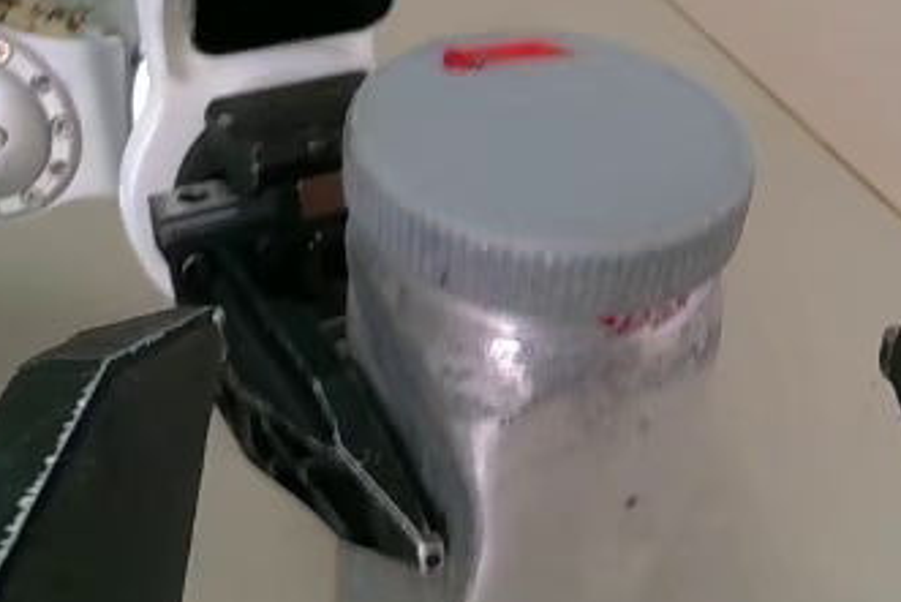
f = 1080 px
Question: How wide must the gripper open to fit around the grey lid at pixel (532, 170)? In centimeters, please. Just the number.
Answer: 4.9

